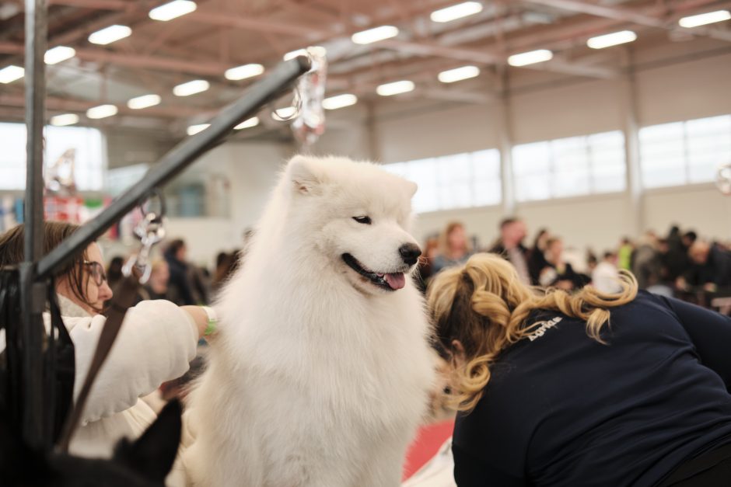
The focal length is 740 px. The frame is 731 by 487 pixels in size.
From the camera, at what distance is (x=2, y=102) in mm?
17141

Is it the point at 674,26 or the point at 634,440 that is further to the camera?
the point at 674,26

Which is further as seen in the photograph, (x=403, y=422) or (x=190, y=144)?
(x=403, y=422)

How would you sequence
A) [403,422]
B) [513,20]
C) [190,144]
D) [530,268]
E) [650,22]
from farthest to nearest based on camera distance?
[513,20], [650,22], [530,268], [403,422], [190,144]

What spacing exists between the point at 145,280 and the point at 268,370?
2.58 ft

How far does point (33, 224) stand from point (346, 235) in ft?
3.73

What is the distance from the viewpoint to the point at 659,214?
2008cm

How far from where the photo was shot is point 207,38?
19.2 m

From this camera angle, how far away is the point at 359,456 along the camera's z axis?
2021 mm

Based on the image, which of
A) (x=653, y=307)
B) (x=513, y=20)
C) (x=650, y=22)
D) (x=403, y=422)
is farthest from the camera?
(x=513, y=20)

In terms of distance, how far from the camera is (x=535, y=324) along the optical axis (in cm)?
244

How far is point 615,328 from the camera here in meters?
2.39

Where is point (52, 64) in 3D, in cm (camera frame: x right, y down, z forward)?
(-695, -399, 1647)

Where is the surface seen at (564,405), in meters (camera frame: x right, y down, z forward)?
(0.61, 0.50, 2.26)

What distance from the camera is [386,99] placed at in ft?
83.5

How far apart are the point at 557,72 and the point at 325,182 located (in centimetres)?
2080

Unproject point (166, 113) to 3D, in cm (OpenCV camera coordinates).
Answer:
(-569, -372, 2125)

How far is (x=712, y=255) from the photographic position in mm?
10984

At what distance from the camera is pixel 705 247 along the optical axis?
11.2m

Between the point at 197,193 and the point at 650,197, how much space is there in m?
14.3

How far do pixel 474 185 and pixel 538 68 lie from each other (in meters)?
4.24

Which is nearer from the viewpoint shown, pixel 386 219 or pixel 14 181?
pixel 386 219

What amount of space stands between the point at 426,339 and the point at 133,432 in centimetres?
95
